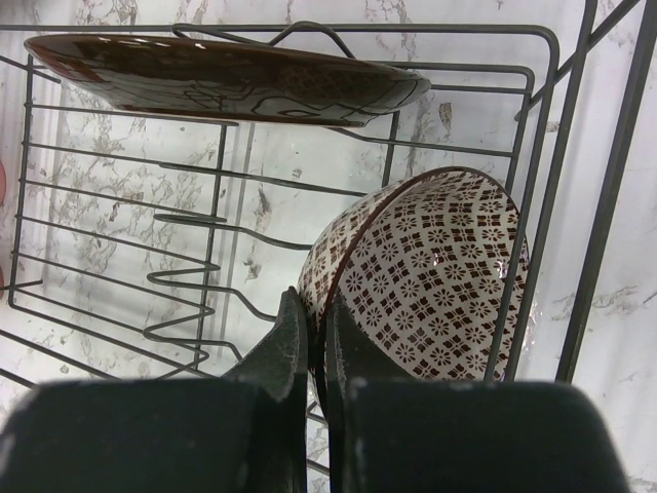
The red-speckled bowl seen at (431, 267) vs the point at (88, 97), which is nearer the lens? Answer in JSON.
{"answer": "red-speckled bowl seen at (431, 267)"}
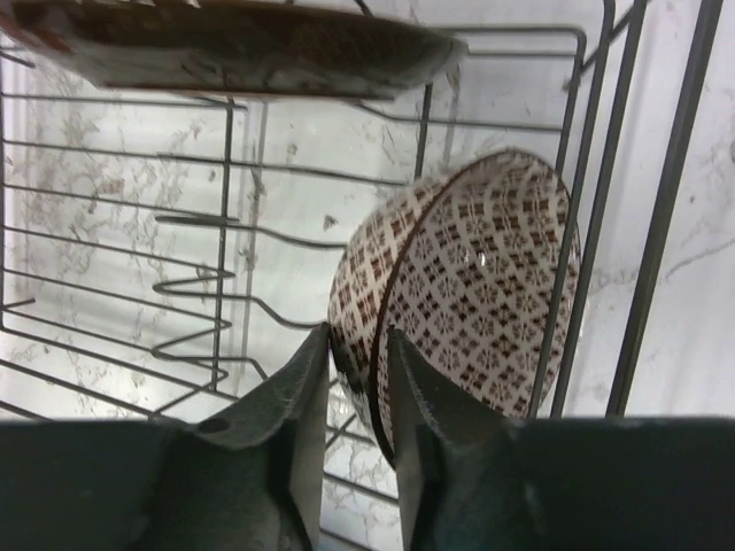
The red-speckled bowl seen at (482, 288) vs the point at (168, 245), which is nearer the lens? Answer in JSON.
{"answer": "red-speckled bowl seen at (482, 288)"}
